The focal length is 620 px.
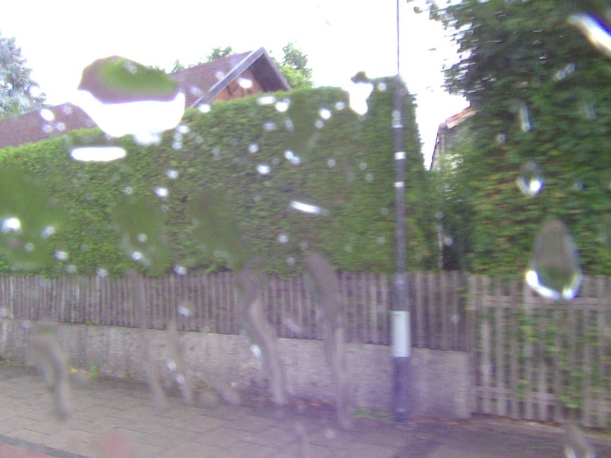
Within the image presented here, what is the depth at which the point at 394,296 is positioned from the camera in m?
5.29

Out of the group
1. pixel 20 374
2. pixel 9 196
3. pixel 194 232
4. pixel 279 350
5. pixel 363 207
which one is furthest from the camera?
pixel 9 196

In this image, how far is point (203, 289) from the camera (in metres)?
6.06

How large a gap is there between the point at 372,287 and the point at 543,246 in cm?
134

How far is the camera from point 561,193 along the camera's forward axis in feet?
14.0

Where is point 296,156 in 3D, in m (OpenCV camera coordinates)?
(-0.08, -0.59, 5.23)

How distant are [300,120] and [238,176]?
79 centimetres

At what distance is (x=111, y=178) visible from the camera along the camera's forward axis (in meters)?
6.66

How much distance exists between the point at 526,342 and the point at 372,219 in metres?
1.45

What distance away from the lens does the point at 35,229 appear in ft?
24.4

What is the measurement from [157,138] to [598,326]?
4376 mm

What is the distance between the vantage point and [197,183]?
589 centimetres

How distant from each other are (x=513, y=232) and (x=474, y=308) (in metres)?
0.59

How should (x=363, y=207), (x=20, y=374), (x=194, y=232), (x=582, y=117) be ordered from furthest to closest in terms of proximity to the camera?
1. (x=20, y=374)
2. (x=194, y=232)
3. (x=363, y=207)
4. (x=582, y=117)

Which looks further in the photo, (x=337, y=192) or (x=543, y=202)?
(x=337, y=192)

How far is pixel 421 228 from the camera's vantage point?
5209 millimetres

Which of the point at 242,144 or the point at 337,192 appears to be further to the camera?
the point at 242,144

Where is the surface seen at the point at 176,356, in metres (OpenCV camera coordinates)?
(-1.29, 1.23, 6.13)

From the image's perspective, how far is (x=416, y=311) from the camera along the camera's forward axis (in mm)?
5013

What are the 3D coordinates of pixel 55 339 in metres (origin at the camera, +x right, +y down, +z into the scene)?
(-2.92, 1.25, 7.17)

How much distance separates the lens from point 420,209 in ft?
16.4

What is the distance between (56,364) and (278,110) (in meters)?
4.04

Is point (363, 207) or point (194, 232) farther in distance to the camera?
point (194, 232)
